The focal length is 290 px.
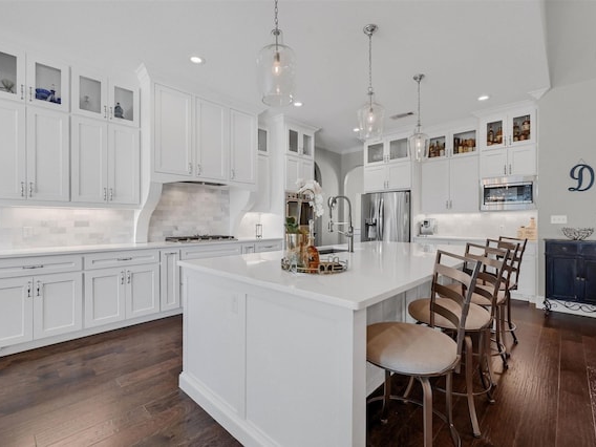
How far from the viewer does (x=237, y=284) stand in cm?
163

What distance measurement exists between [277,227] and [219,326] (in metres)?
3.27

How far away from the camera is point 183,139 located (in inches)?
145

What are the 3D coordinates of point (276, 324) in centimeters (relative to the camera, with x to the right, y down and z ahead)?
(-11, 49, 142)

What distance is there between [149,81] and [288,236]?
287 cm

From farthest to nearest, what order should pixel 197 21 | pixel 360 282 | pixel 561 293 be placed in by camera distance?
pixel 561 293, pixel 197 21, pixel 360 282

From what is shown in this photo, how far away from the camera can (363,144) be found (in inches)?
254

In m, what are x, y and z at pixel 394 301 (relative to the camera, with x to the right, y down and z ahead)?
(0.75, 0.61, 2.34)

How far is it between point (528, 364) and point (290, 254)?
2.25 meters

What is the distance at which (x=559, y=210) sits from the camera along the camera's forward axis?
3.99 m

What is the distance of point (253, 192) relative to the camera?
4.56 m

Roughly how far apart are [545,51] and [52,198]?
16.8ft

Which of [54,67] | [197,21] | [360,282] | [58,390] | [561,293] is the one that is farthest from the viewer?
[561,293]

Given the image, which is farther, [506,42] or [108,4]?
[506,42]

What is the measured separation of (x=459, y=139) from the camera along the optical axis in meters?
5.14

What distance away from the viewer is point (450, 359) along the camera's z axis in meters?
1.31

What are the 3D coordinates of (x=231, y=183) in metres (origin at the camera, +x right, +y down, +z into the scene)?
(-0.97, -0.59, 4.24)

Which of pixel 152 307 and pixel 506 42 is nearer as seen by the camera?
pixel 506 42

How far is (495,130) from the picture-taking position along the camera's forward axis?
4.69 m

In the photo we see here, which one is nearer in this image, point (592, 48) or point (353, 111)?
point (592, 48)

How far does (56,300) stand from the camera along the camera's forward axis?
267 cm

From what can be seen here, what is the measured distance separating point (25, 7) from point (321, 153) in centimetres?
527

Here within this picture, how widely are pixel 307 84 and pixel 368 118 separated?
1.43m
